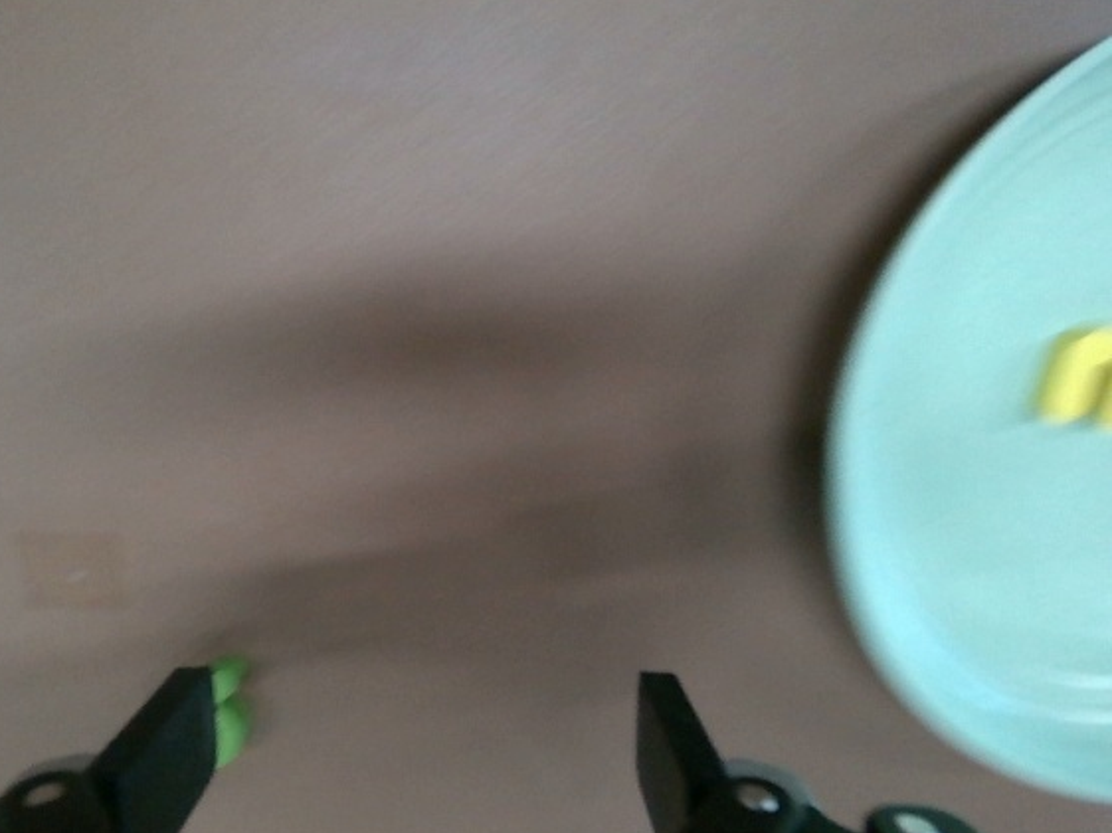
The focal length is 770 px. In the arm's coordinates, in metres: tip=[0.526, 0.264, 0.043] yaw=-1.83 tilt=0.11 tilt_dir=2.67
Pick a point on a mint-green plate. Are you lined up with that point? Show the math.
Mint-green plate: pixel (968, 503)
Where the gripper would land: (447, 593)
Offset right in the image ≈ 0.137 m
Offset up in the image ≈ 0.027 m
Image right, in the arm's axes = (cos(yaw), sin(yaw)) = (cos(-1.83), sin(-1.83)) = (-0.256, -0.967)
Image up, in the arm's axes = (-sin(yaw), cos(yaw)) = (0.967, -0.256)
Move = offset right × image right + offset up × image up = 0.137 × (-0.256, -0.967) + 0.027 × (0.967, -0.256) = (-0.009, -0.139) m
Goal = tip + move = (0.526, 0.264) + (-0.009, -0.139) = (0.517, 0.125) m
Distance to move = √((-0.009)² + (-0.139)²) = 0.139 m
Lined up (within 0.02 m)? 0.139 ≥ 0.02, so no
